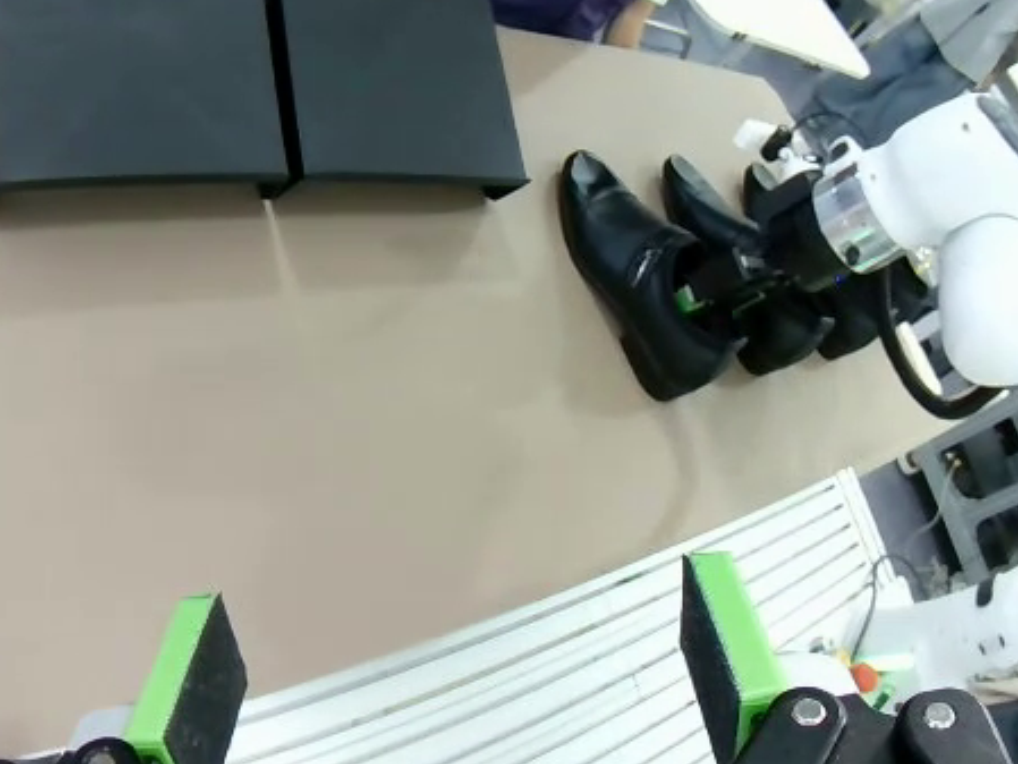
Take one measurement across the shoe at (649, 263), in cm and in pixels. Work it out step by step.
True size ≈ 10.4 cm
Edges: (598, 292), (695, 238)
Apparent size = √((695 - 598)² + (292 - 238)²) = 111 px
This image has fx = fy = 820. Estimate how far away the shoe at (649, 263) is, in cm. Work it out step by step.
Distance from the camera = focal length · true size / apparent size = 820 · 10.4 / 111 = 76.8 cm
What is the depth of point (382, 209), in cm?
69.1
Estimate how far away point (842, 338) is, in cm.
90.7
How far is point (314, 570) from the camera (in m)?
0.533
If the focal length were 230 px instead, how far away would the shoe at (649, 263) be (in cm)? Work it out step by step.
Distance from the camera = focal length · true size / apparent size = 230 · 10.4 / 111 = 21.5 cm
